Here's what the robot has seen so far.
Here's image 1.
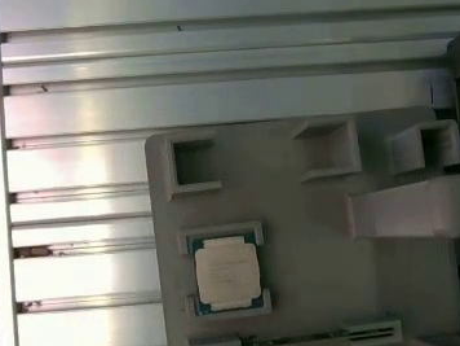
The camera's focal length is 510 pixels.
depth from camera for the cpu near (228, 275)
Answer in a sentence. That's 35.0cm.
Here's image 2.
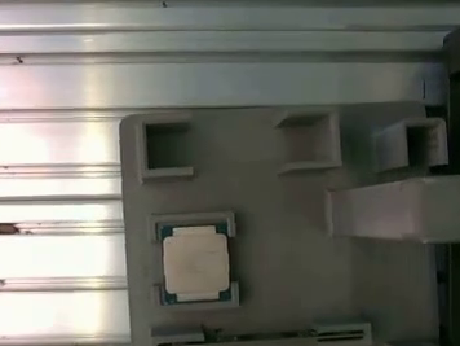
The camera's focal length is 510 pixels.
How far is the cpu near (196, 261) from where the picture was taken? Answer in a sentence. The cpu near (196, 261) sits about 33.6cm away.
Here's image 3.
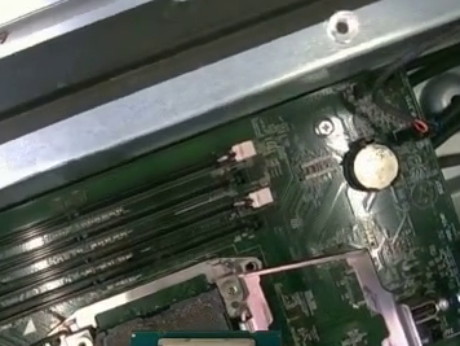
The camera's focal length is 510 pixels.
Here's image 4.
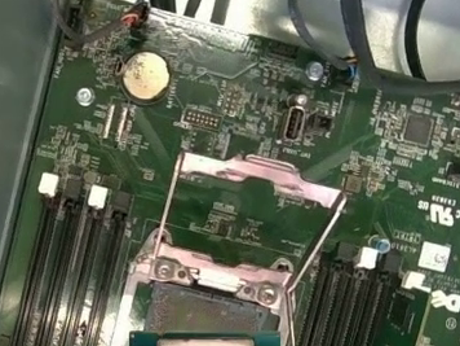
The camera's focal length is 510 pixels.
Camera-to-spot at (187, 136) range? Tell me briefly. Close to 22.9cm.
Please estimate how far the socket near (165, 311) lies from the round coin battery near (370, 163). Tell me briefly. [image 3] Approximately 11.1cm.
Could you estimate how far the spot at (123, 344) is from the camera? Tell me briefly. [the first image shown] Close to 35.6cm.
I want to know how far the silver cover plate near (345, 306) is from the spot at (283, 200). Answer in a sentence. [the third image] It's about 5.6cm.
